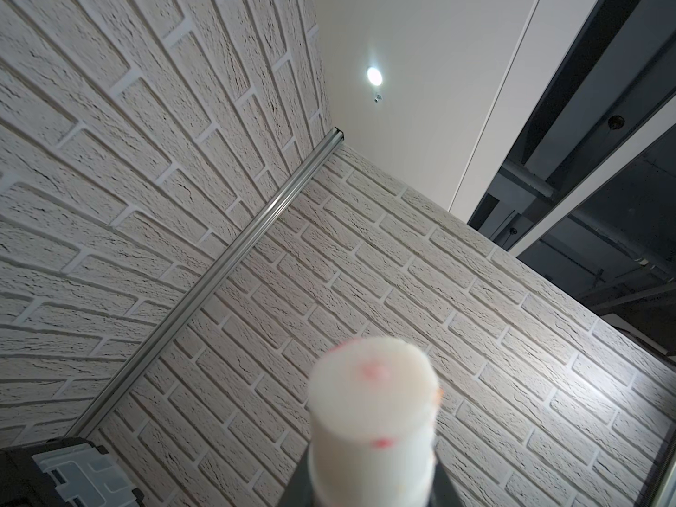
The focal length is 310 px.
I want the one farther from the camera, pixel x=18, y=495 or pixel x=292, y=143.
Pixel x=292, y=143
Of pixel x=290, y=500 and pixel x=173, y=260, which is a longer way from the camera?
Pixel x=173, y=260
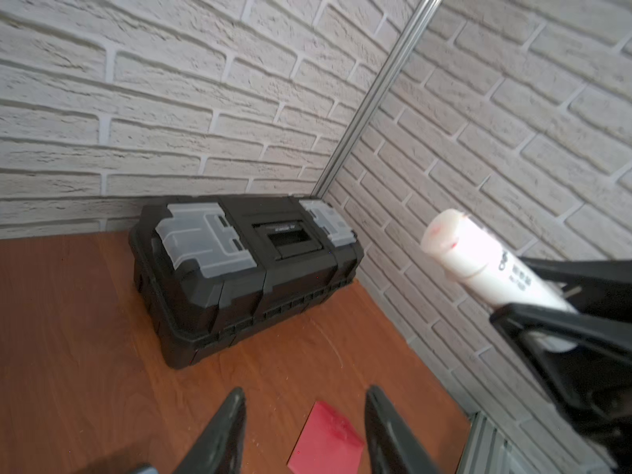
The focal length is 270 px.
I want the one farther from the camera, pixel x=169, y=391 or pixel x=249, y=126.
Pixel x=249, y=126
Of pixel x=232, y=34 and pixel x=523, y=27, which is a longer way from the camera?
Pixel x=523, y=27
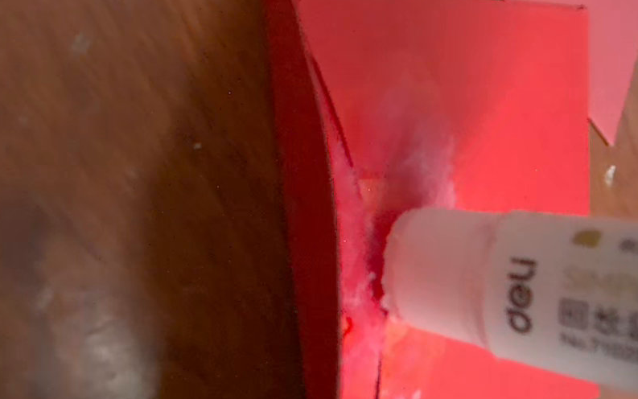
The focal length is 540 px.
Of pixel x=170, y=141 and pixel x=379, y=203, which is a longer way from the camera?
Pixel x=379, y=203
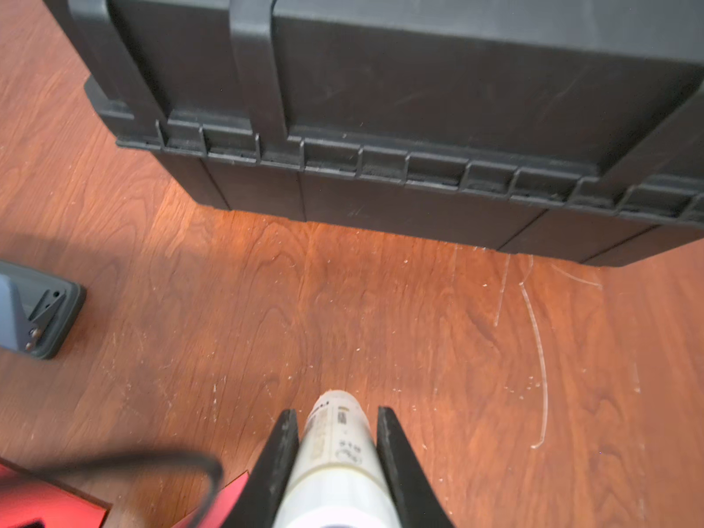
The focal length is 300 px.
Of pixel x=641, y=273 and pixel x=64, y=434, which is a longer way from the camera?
Pixel x=641, y=273
